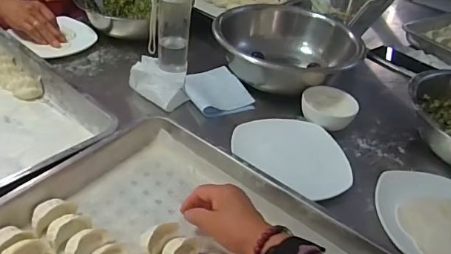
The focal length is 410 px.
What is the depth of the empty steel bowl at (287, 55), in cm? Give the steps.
Edges: (214, 38), (364, 45)
Actual span ≈ 32.7 cm
Span in pixels = √((364 − 214)² + (45 − 38)²) = 150 px
Depth = focal length × actual span ÷ span in pixels = 410 × 32.7 ÷ 150 = 89.4 cm
